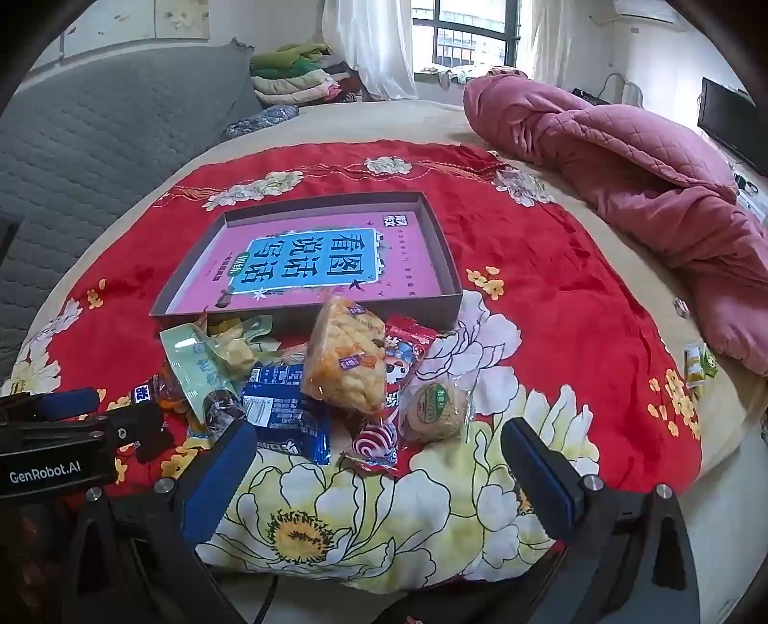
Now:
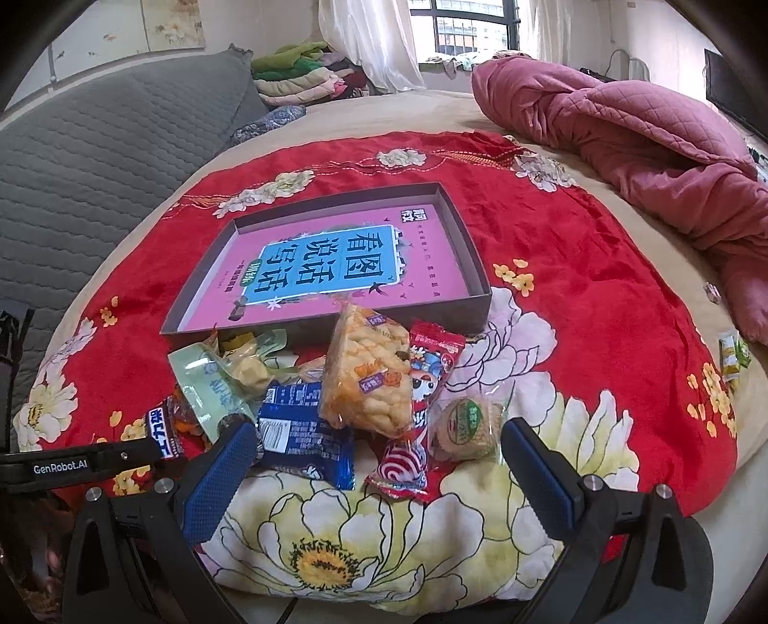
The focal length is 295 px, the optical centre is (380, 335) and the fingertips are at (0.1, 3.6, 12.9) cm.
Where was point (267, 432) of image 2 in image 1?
[251, 408]
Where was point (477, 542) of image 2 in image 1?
[444, 517]
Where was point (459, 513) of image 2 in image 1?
[427, 489]
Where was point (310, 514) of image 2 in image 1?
[288, 486]
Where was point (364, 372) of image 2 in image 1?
[344, 353]
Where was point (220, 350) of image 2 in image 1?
[208, 332]
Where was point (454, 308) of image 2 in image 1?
[427, 306]
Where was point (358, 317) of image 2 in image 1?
[340, 306]
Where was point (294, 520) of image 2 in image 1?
[272, 491]
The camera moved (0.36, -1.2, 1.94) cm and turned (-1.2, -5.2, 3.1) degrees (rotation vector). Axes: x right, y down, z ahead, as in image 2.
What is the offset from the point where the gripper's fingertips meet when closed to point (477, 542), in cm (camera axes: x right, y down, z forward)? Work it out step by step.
Same point in image 1: (444, 517)
Lens distortion: too large to triangulate
Estimated depth ≈ 12.8 cm
Right of the camera ≈ 5.4 cm
Down from the camera ≈ 11.5 cm
From the fingertips = (right, down, depth) − fingertips = (5.4, 11.5, 12.8) − (0.1, 3.6, 12.9) = (5.3, 7.9, -0.1) cm
Between the fingers? no
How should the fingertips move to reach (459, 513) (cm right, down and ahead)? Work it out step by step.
Same point in image 1: (427, 489)
Lens distortion: too large to triangulate
Estimated depth ≈ 13.8 cm
Right of the camera ≈ 4.4 cm
Down from the camera ≈ 9.9 cm
From the fingertips = (right, down, depth) − fingertips = (4.4, 9.9, 13.8) − (0.1, 3.6, 12.9) = (4.3, 6.3, 0.9) cm
Between the fingers? no
